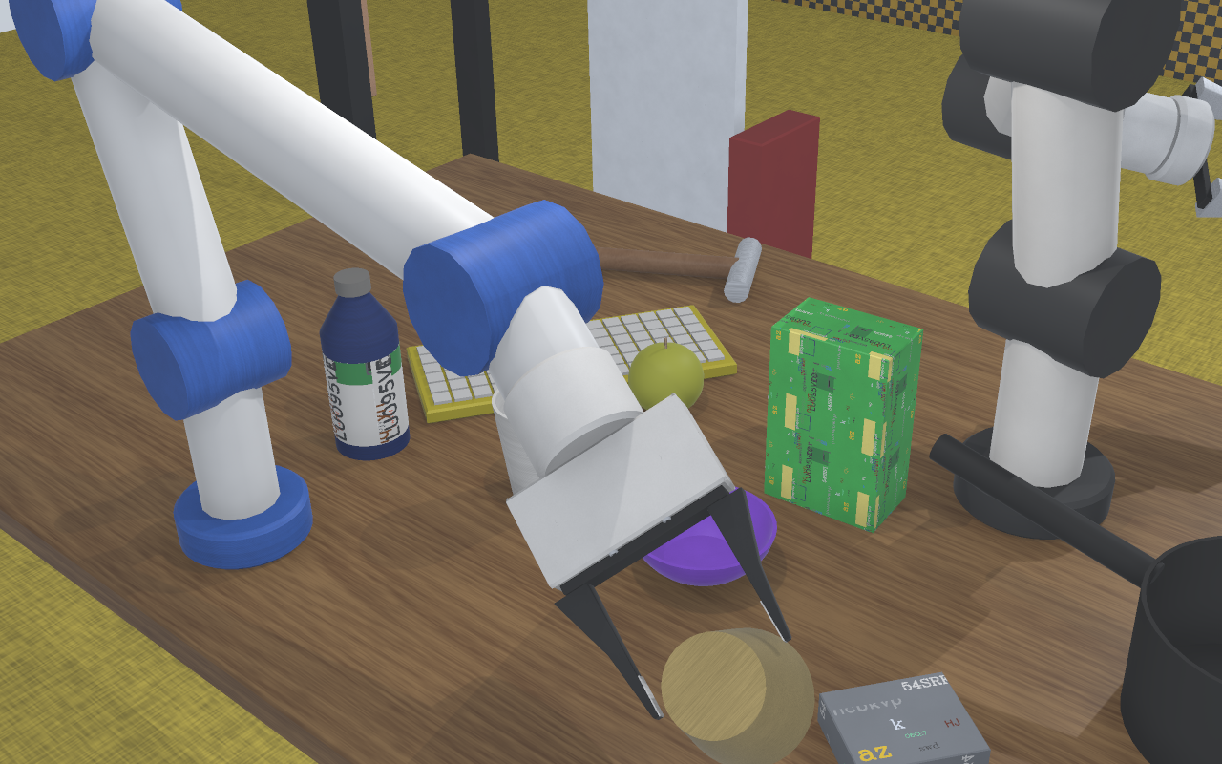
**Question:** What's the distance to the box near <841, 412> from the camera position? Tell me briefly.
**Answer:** Roughly 105.0 cm.

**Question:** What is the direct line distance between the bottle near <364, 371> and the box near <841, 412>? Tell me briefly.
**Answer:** I get 40.1 cm.

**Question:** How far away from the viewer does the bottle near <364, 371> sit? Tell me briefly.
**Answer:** About 114.7 cm.

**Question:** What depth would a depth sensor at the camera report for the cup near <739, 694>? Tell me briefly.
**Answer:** I'd estimate 65.4 cm.

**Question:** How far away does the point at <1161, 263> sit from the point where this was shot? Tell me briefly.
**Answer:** The camera is 318.5 cm from the point at <1161, 263>.

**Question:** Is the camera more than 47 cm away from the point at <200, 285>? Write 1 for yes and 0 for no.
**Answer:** 1

